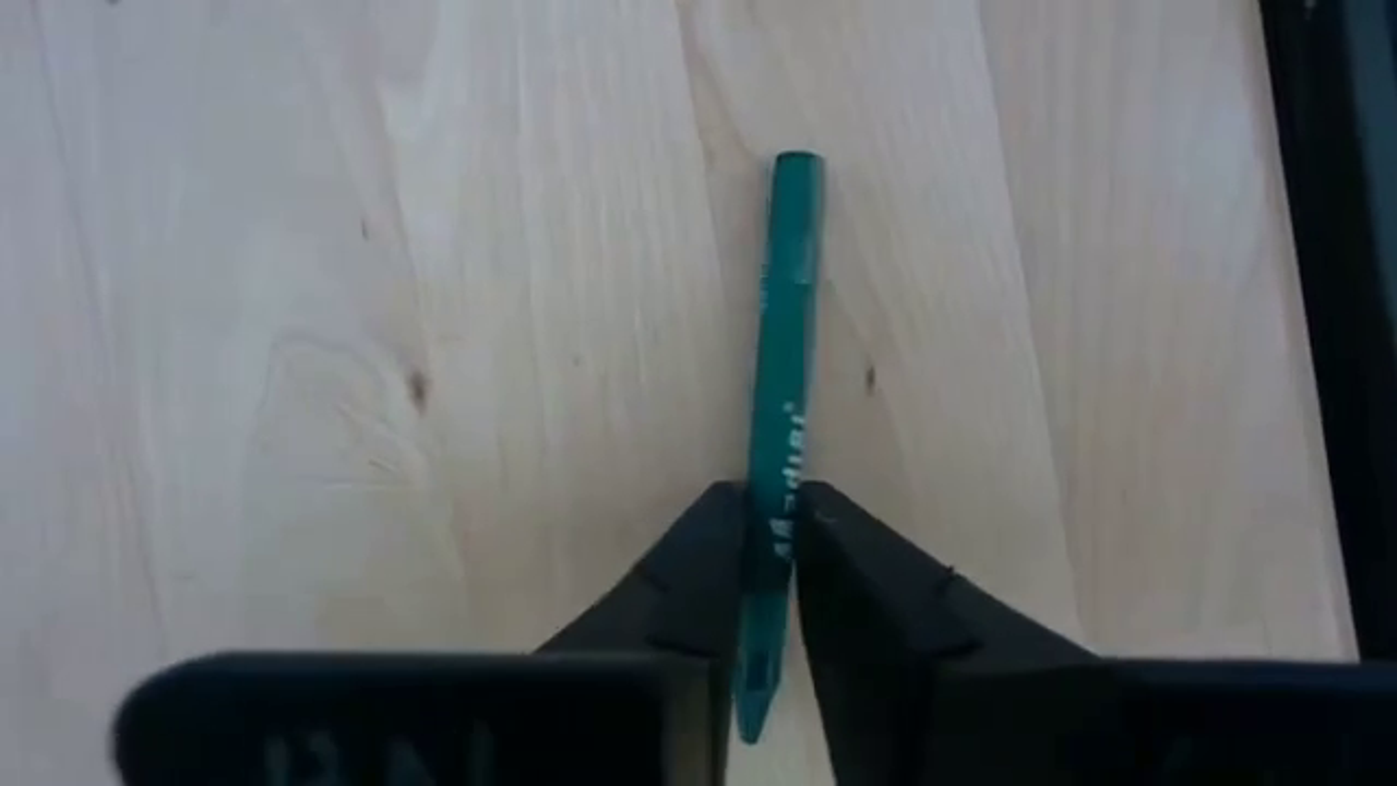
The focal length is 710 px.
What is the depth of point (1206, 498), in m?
0.111
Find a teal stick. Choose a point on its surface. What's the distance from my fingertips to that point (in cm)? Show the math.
Where the fingertips would meet: pixel (770, 524), depth ≈ 11.0 cm
Teal stick: pixel (797, 175), depth ≈ 9.9 cm
Ahead = object depth - fingertip depth = 9.9 - 11.0 = -1.1 cm
Right of the fingertips ≈ 0.3 cm
Down from the fingertips ≈ -5.0 cm
Straight-line distance = sqrt(ahead^2 + right^2 + down^2) = sqrt((-1.1)^2 + 0.3^2 + (-5.0)^2) = 5.1 cm
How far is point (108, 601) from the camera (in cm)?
10.1
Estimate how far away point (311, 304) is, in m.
0.102
